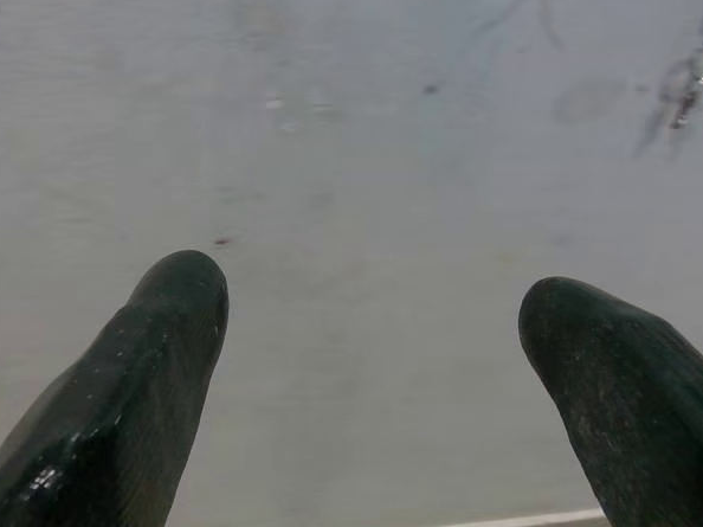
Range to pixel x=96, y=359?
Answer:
6.5 cm or so.
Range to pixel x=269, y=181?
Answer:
45.1 cm or so.
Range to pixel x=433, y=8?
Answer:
40.8 cm or so.
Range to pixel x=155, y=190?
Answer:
43.0 cm or so.
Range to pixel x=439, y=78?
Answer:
43.9 cm or so.
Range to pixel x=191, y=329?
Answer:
8.1 cm or so.
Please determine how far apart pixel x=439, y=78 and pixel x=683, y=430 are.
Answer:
Somewhere around 42.5 cm.
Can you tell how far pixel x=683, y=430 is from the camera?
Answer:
About 6.1 cm from the camera.
